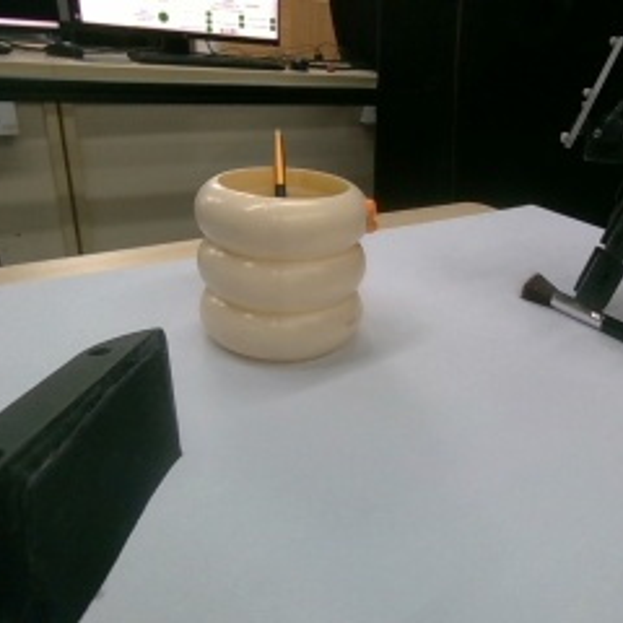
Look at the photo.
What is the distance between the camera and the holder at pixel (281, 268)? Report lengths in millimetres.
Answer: approximately 311 mm
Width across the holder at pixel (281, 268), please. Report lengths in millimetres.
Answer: approximately 97 mm
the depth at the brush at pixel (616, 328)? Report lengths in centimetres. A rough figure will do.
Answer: approximately 41 cm
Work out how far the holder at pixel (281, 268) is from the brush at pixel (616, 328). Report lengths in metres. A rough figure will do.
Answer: approximately 0.25 m
